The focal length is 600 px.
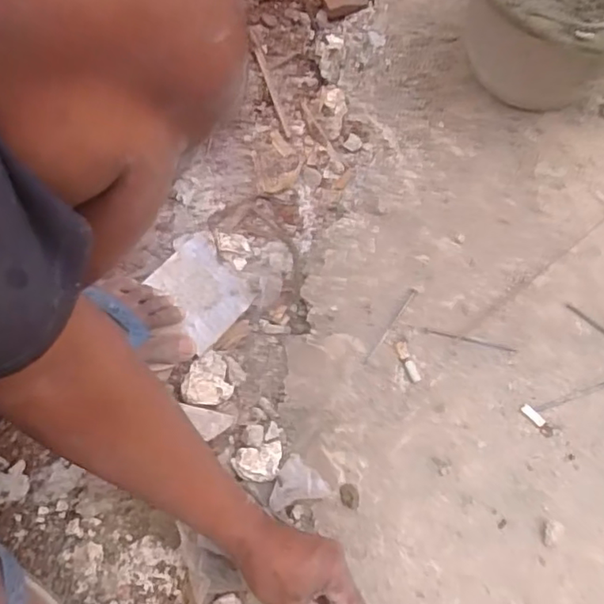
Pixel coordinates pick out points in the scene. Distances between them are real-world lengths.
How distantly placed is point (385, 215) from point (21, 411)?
0.477 m

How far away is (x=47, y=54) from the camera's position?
0.238 metres

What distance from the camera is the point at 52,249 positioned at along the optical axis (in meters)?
0.282

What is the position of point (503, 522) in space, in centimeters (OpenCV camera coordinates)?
(20.1, 22.2, 58.7)

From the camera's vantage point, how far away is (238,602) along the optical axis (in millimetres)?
577

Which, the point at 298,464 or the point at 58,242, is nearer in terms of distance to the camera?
the point at 58,242

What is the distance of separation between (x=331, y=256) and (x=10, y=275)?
467mm

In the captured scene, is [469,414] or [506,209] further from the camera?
[506,209]

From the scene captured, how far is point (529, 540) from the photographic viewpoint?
1.905 feet

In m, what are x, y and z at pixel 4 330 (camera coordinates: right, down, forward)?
(-0.131, 0.013, 0.262)

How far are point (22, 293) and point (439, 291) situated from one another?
1.614 feet

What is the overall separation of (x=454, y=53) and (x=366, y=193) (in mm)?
221

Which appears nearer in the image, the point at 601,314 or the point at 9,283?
the point at 9,283

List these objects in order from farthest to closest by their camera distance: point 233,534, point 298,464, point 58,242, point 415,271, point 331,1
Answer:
point 331,1 > point 415,271 > point 298,464 > point 233,534 > point 58,242

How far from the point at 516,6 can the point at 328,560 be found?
534mm

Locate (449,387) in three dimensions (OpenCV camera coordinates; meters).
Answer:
(0.157, 0.093, 0.635)

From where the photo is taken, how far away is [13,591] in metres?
0.528

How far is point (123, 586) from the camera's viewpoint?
59.0 cm

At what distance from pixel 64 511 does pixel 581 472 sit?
1.740 ft

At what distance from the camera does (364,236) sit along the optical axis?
69.5 cm

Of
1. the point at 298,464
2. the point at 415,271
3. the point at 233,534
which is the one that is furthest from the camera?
the point at 415,271

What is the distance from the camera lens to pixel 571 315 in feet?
2.167

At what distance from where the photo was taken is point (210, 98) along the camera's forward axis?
28.7cm
